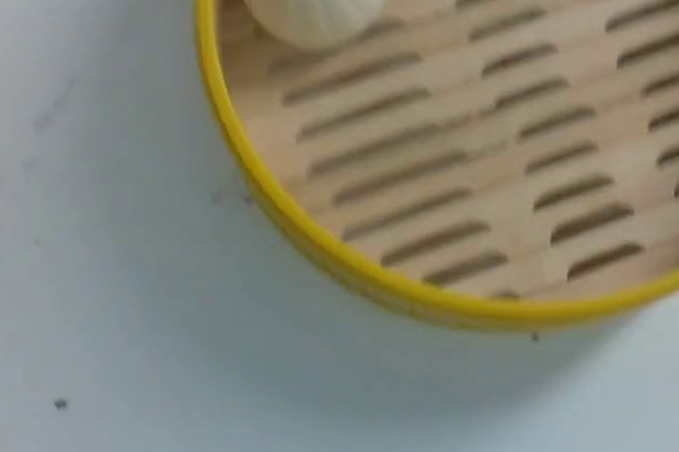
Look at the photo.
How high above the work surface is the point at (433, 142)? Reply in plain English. It's 28 mm up.
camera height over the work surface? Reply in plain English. The camera is at 383 mm.
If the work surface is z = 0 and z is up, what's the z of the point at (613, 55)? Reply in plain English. Its height is 30 mm.
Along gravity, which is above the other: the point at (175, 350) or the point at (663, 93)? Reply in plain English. It's the point at (663, 93).
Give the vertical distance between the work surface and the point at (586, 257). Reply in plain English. Its height is 31 mm.
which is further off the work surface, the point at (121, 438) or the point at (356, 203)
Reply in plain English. It's the point at (356, 203).
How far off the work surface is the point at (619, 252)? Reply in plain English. It's 30 mm up.
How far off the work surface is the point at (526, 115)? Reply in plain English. It's 29 mm up.
